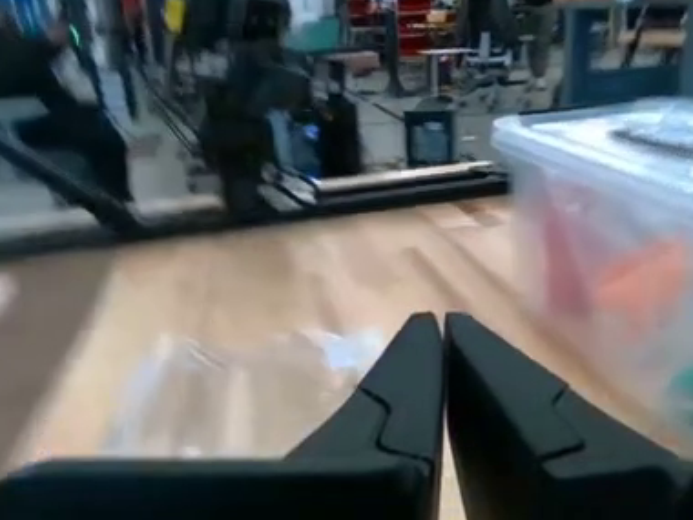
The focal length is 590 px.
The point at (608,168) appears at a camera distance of 32.5 cm.
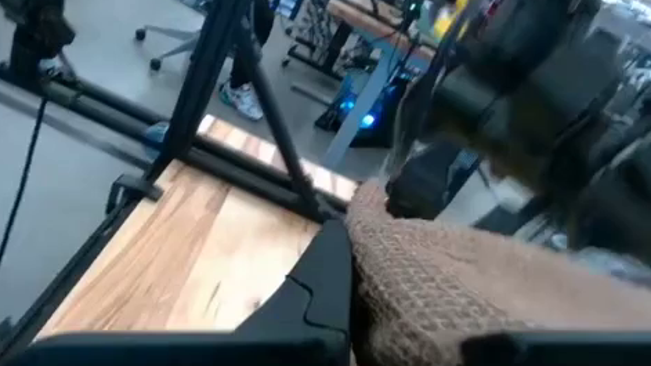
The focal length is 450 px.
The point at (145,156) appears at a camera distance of 66.0 cm.
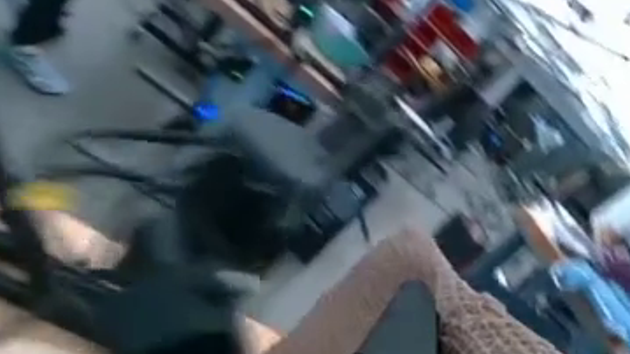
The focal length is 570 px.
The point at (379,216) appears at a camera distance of 421.0 cm.
